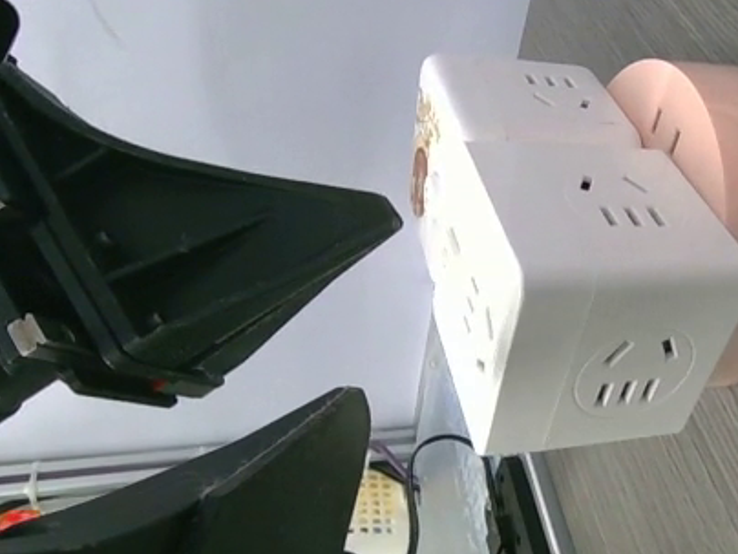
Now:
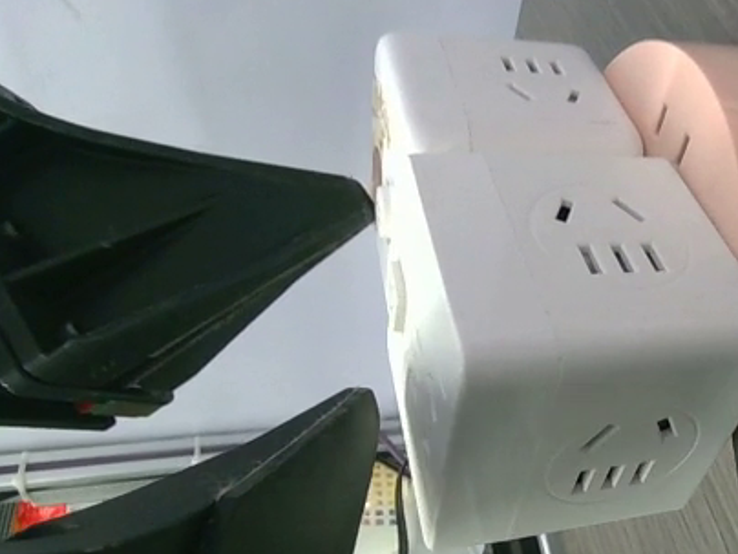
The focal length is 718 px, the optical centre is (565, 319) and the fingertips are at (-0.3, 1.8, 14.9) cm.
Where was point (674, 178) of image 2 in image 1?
[669, 163]
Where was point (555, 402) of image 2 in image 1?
[587, 320]
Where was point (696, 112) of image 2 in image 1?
[685, 113]
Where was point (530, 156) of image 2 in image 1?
[557, 146]
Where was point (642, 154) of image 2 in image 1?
[641, 147]
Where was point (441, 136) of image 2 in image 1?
[485, 129]
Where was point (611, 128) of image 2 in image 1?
[616, 128]
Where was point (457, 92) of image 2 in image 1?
[494, 101]
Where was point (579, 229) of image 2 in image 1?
[599, 196]
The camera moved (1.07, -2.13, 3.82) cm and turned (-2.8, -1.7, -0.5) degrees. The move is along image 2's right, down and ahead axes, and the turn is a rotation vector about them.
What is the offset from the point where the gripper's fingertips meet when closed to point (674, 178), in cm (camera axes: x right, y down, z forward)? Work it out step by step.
In image 1: (669, 163)
Lens distortion: small
With the camera's turn undone = (669, 163) rotated by (2.8, 1.7, 0.5) degrees = (694, 126)
Parallax in y = 126 - 178 = -52 px
Pixels from centre = 126 - 319 = -193 px
Depth = (focal length * move down - pixels from centre * move ahead) / parallax = (718 * (-2.13) - (-193) * 3.82) / (-52) = (-1529.34 - (-737.26)) / (-52) = -792.08 / (-52) = 15.2 cm
Right of the camera = (x - centre x) * depth / focal length = (674 - 565) * 15.2 / 718 = 2.3 cm
Down from the camera = (y - centre y) * depth / focal length = (178 - 319) * 15.2 / 718 = -3.0 cm
Offset = (right, down, depth) - fingertips = (2.3, -3.0, 15.2) - (-0.3, 1.8, 14.9) = (2.6, -4.8, 0.3) cm
Between the fingers? no
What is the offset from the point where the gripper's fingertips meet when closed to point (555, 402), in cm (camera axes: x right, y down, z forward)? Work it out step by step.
In image 1: (587, 320)
Lens distortion: small
With the camera's turn undone = (587, 320) rotated by (2.8, 1.7, 0.5) degrees = (609, 285)
Parallax in y = 285 - 402 = -117 px
Pixels from centre = 285 - 319 = -34 px
Depth = (focal length * move down - pixels from centre * move ahead) / parallax = (718 * (-2.13) - (-34) * 3.82) / (-117) = (-1529.34 - (-129.88)) / (-117) = -1399.46 / (-117) = 12.0 cm
Right of the camera = (x - centre x) * depth / focal length = (555 - 565) * 12.0 / 718 = -0.2 cm
Down from the camera = (y - centre y) * depth / focal length = (402 - 319) * 12.0 / 718 = 1.4 cm
Offset = (right, down, depth) - fingertips = (-0.2, 1.4, 12.0) - (-0.3, 1.8, 14.9) = (0.1, -0.4, -2.9) cm
Between the fingers? no
